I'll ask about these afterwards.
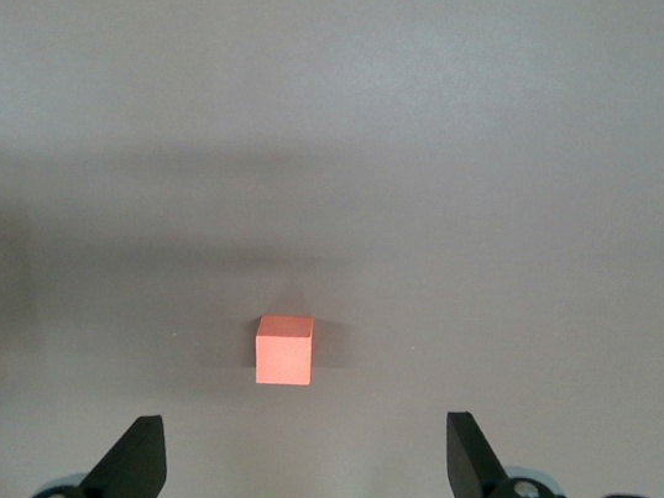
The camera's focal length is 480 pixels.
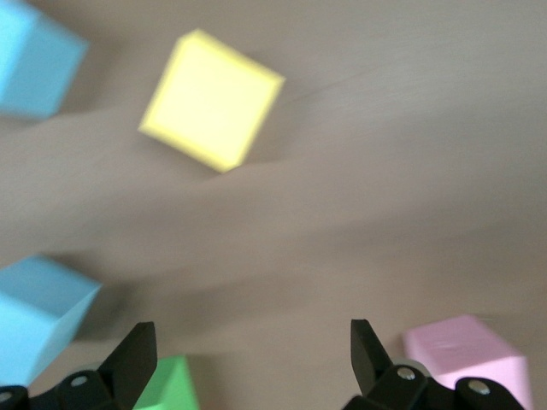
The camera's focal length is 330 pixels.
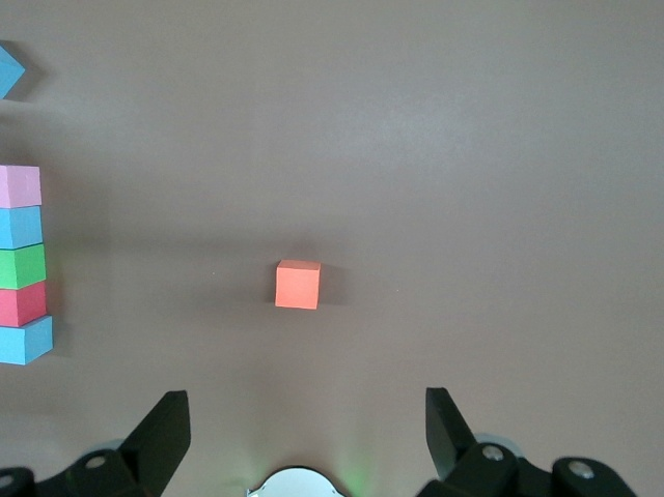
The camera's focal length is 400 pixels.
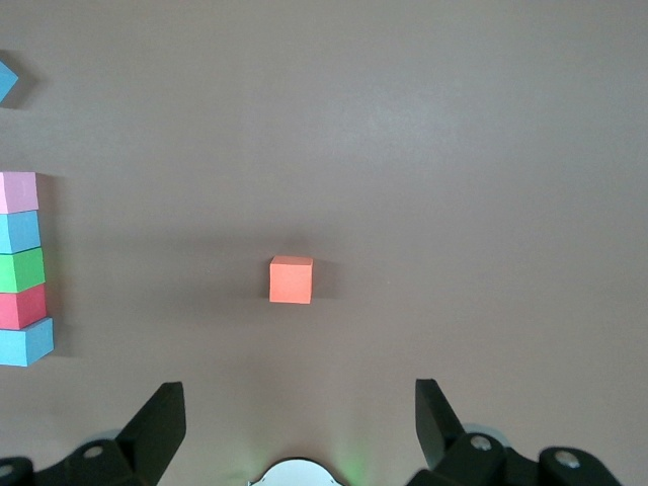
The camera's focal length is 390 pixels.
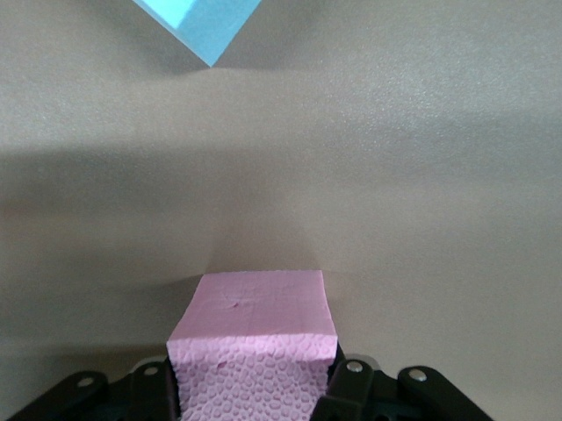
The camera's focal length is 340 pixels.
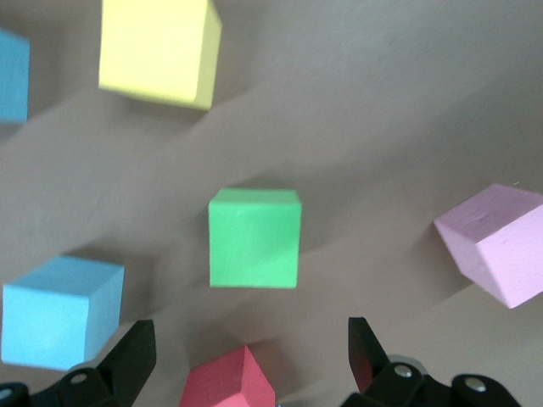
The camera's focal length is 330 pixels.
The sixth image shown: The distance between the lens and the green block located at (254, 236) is 222 mm.
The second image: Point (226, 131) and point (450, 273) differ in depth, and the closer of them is point (226, 131).
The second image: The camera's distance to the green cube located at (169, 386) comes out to 255 mm.
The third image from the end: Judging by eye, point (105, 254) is 646 mm from the camera.
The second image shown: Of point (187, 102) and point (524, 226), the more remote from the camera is point (524, 226).
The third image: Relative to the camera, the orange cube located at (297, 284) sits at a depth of 591 mm.
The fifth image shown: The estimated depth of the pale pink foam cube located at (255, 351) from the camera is 113 mm.
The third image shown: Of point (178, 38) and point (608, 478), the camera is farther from point (178, 38).
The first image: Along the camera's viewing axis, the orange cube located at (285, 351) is 541 mm out.
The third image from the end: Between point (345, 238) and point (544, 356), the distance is 402 mm.
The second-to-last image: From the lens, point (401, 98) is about 157 mm away.
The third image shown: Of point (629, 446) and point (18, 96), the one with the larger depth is point (629, 446).
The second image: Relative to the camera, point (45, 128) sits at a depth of 254 mm.
